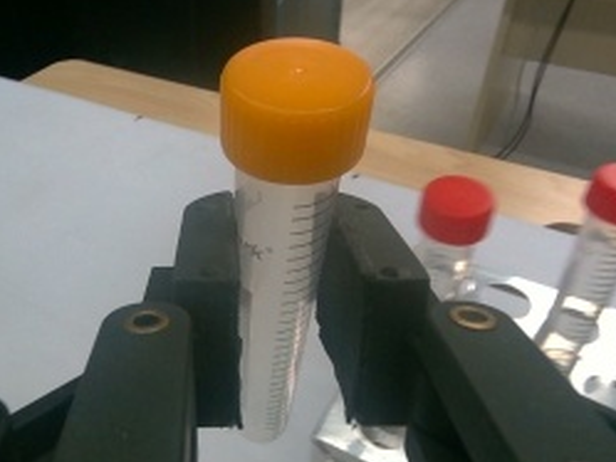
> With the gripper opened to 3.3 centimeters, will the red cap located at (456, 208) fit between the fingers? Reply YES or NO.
YES.
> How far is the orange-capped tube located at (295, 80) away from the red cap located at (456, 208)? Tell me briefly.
Just about 10 centimeters.
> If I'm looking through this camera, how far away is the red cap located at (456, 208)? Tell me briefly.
Close to 15 centimeters.
